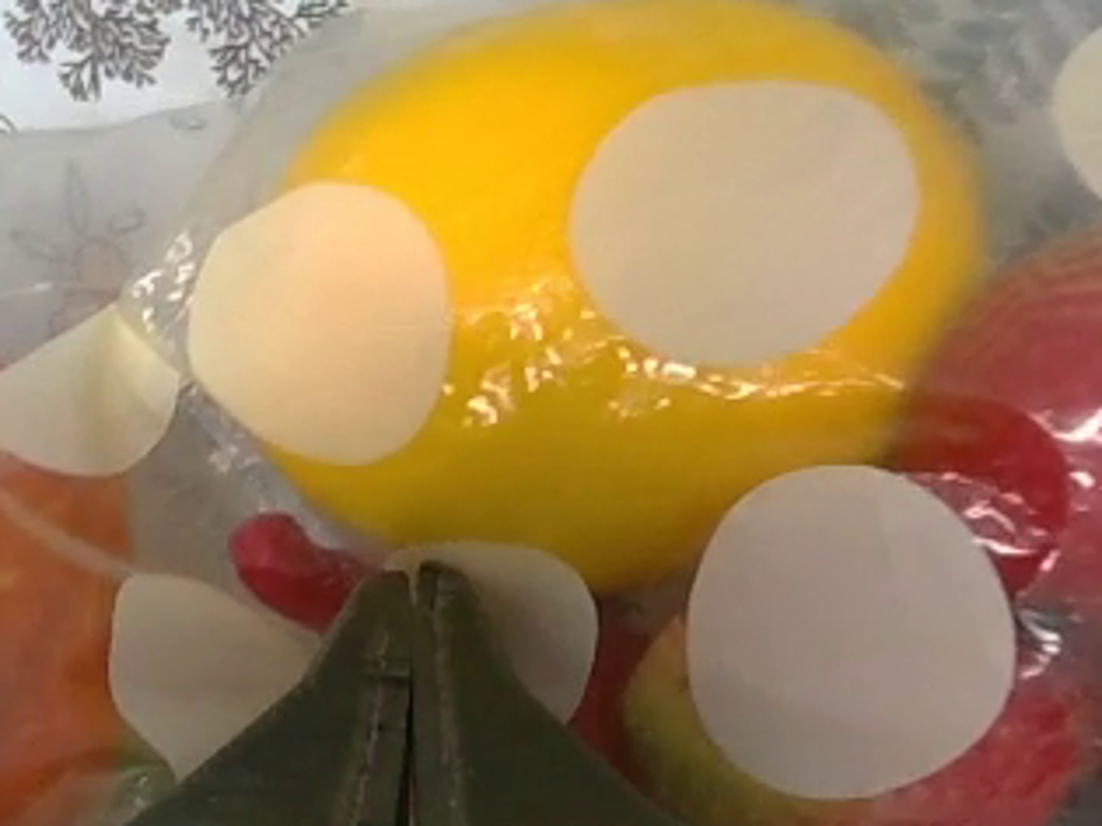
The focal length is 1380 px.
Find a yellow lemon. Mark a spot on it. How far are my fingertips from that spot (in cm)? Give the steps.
Where the fingertips would meet: at (415, 602), depth ≈ 14.9 cm
Yellow lemon: at (617, 260), depth ≈ 12.4 cm
Ahead = object depth − fingertip depth = 12.4 − 14.9 = -2.5 cm
Right of the fingertips ≈ 1.8 cm
Down from the fingertips ≈ -3.4 cm
Total distance = √(ahead² + right² + down²) = √((-2.5)² + 1.8² + (-3.4)²) = 4.6 cm
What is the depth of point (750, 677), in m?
0.121
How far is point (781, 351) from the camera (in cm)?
11.9
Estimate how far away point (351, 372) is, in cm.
13.3
